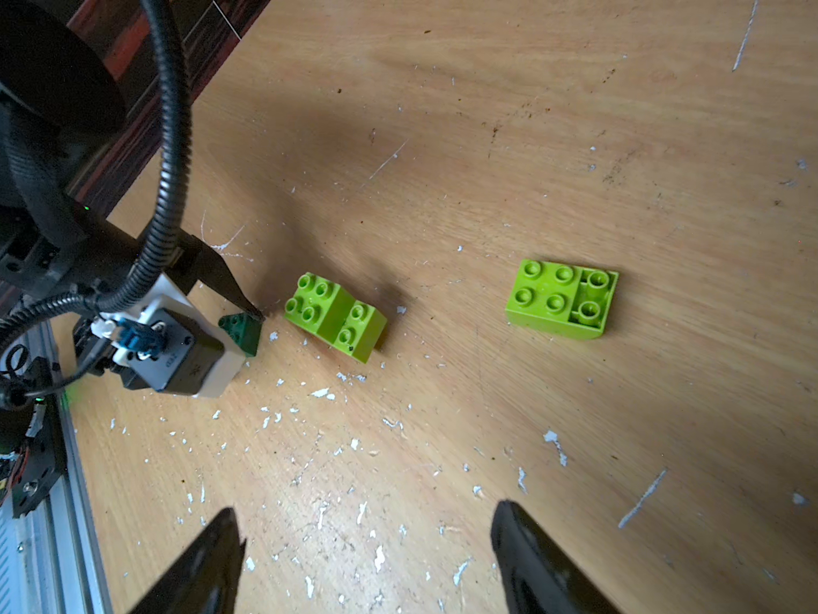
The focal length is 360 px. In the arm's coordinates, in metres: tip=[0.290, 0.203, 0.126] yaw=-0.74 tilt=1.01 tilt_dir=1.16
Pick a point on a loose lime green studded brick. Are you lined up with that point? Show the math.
Loose lime green studded brick: at (560, 304)
Spot straight below the gripper: (464, 521)
Gap right in the picture: about 0.067 m
Gap up in the picture: about 0.095 m
Picture right, in the arm's axes = (cos(yaw), sin(yaw)) = (cos(-0.74), sin(-0.74)) = (0.738, -0.674)
Picture up, in the arm's axes = (-sin(yaw), cos(yaw)) = (0.674, 0.738)
Move = gap right * picture right + gap up * picture up = 0.067 * (0.738, -0.674) + 0.095 * (0.674, 0.738) = (0.113, 0.025) m
Goal = tip + move = (0.290, 0.203) + (0.113, 0.025) = (0.403, 0.228) m
Distance to move = sqrt(0.113^2 + 0.025^2) = 0.116 m
Lined up (within 0.02 m)? 0.116 >= 0.02, so no
